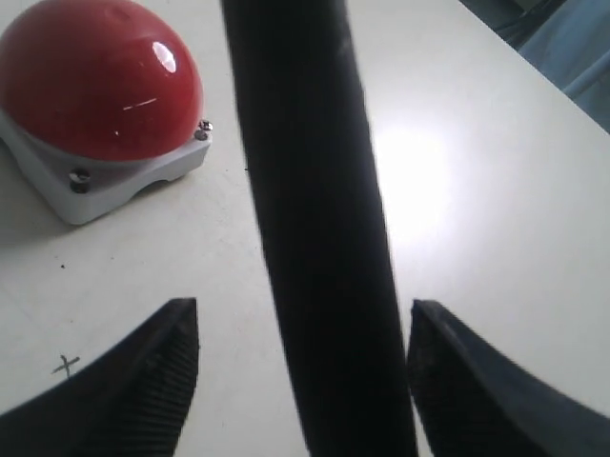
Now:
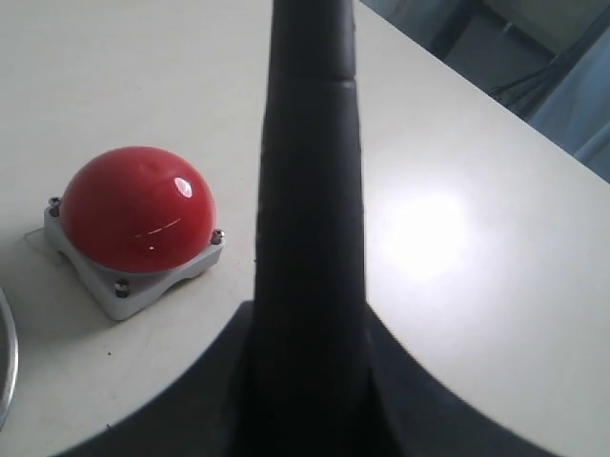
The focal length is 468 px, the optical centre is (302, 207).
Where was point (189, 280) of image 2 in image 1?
[166, 183]
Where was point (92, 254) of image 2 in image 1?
[38, 131]
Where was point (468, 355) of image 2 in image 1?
[477, 288]
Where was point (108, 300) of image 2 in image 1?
[59, 196]
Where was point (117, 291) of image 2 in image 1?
[73, 184]
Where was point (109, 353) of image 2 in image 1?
[62, 266]
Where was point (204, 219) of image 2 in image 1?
[189, 103]
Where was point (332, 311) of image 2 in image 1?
on the gripper
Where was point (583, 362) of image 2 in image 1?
[586, 300]
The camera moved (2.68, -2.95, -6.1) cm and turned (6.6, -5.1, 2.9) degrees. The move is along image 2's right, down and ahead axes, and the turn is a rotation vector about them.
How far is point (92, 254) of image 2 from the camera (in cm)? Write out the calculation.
Same point in image 1: (38, 131)
Lens distortion: small
Corrected for the turn = (38, 131) rotated by (-6.6, 5.1, -2.9) degrees = (91, 199)
Disparity in y = 199 − 254 = -55 px
Pixels from centre = 199 − 207 = -8 px
Depth = (focal length × move down − pixels from centre × move ahead) ÷ disparity = (468 × (-2.95) − (-8) × (-6.1)) ÷ (-55) = (-1380.6 − 48.8) ÷ (-55) = -1429.4 ÷ (-55) = 26.0 cm
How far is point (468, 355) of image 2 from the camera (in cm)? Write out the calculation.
Same point in image 1: (477, 288)
Lens distortion: small
Corrected for the turn = (477, 288) rotated by (-6.6, 5.1, -2.9) degrees = (537, 339)
Disparity in x = 537 − 468 = 69 px
Pixels from centre = 537 − 302 = 235 px
Depth = (focal length × move right − pixels from centre × move ahead) ÷ disparity = (468 × 2.68 − 235 × (-6.1)) ÷ 69 = (1254.24 − (-1433.5)) ÷ 69 = 2687.74 ÷ 69 = 39.0 cm
